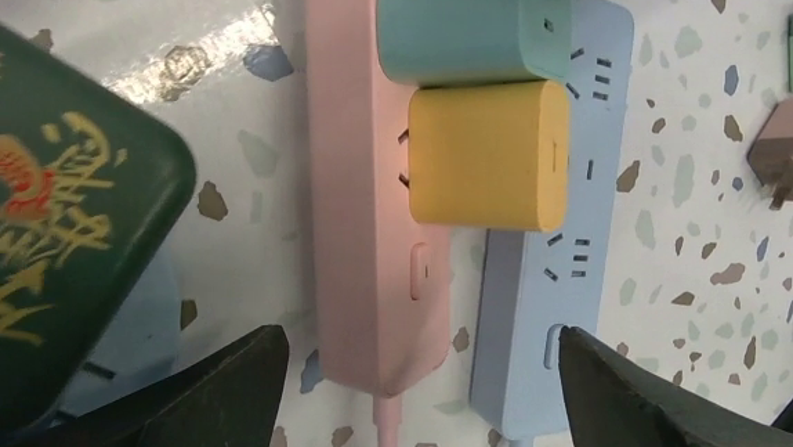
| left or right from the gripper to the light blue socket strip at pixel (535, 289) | Right. |
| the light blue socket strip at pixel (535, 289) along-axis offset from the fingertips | 4 centimeters. |
